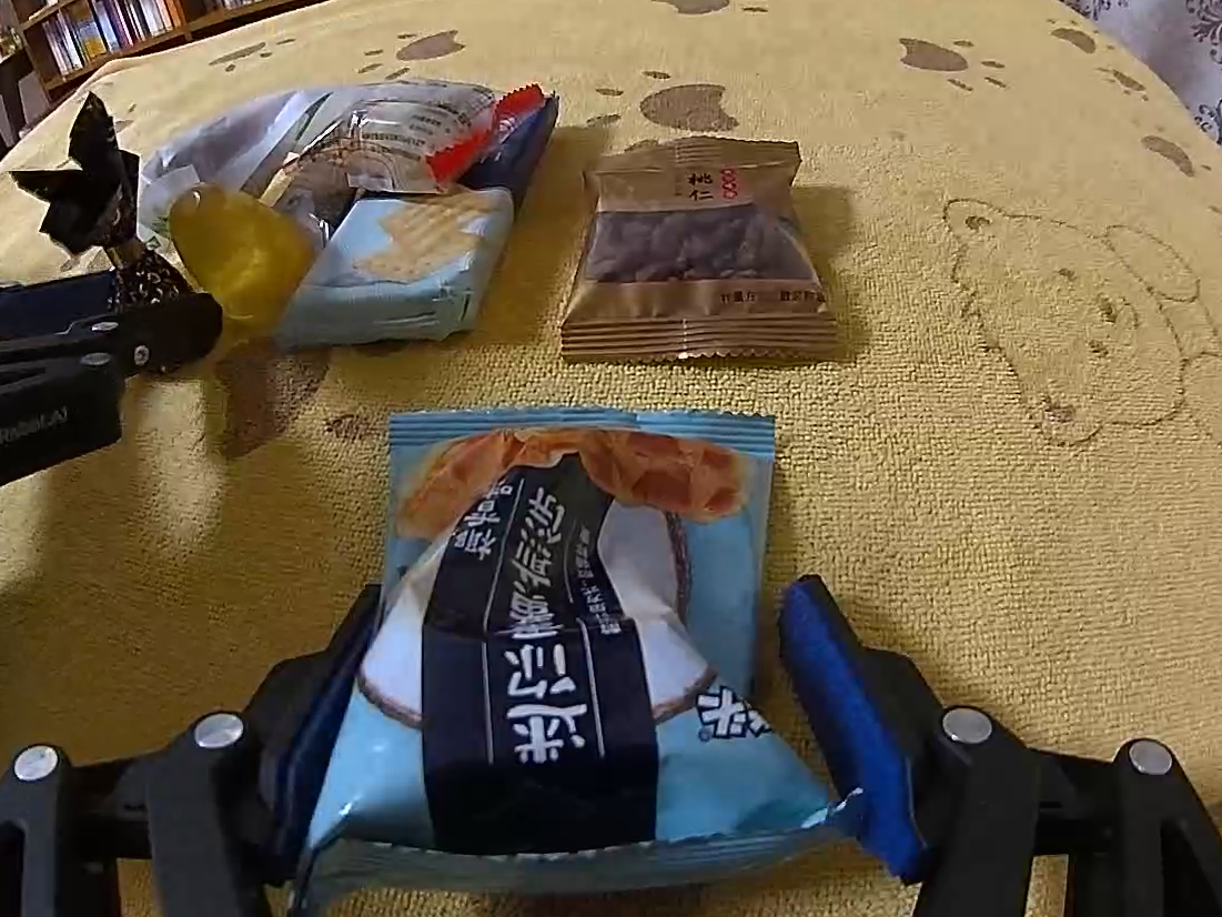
After turning this image a quarter turn counterclockwise, is the brown nut packet located at <697, 255> above or below the yellow jelly cup?
above
If a strip of tape covers one side edge of the picture far enough to hide the brown nut packet located at <697, 255> but not the yellow jelly cup, which edge is it on: left or right?
right
Printing this photo line by line beginning at the top, would the light-blue snack packet located at <575, 638> start printing earlier than the light-blue cracker packet located at <408, 266>?
no
Of the right or left border of the picture, which does the light-blue cracker packet located at <408, 266> sit nearer to?
left
In a left-right mirrored copy of this photo, which side shows the yellow paw-print cloth located at <1097, 239>, left or right?
left
